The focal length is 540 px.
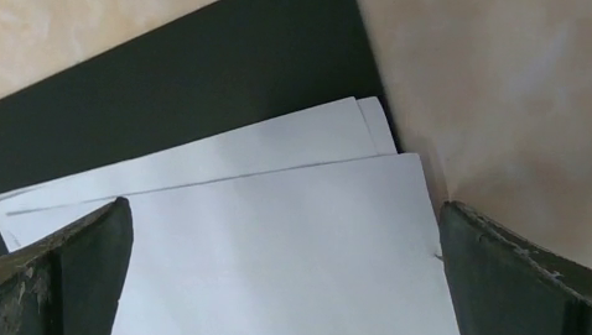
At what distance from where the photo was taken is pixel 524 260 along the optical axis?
0.101m

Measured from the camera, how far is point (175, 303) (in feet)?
0.732

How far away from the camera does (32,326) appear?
0.307 ft

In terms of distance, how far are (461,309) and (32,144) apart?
0.633 ft

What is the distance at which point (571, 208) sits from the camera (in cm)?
13.5

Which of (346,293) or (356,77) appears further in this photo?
(346,293)

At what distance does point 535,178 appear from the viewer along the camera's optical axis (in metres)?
0.137

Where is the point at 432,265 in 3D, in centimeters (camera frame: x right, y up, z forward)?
(4.0, -2.9, 16.0)

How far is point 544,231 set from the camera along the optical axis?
141 millimetres

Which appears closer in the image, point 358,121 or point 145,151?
point 358,121

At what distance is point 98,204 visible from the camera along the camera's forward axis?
22.7cm

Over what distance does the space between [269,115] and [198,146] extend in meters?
0.033

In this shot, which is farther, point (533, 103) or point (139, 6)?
point (139, 6)

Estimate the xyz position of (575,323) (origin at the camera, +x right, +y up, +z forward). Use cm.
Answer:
(4.2, -2.3, 8.0)

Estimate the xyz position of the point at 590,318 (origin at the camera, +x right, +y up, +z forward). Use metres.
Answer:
(0.042, -0.021, 0.077)

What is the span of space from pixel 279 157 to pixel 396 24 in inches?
2.27

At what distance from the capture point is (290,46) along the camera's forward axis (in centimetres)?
15.8

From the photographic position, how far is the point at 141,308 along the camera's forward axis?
23.5 centimetres

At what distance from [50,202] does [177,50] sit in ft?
0.364

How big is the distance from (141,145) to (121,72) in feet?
0.092

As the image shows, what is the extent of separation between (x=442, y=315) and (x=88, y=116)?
0.150 metres

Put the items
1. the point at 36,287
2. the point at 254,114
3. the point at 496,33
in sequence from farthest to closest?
the point at 254,114 → the point at 496,33 → the point at 36,287

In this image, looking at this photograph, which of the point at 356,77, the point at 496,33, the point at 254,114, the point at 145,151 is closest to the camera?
the point at 496,33
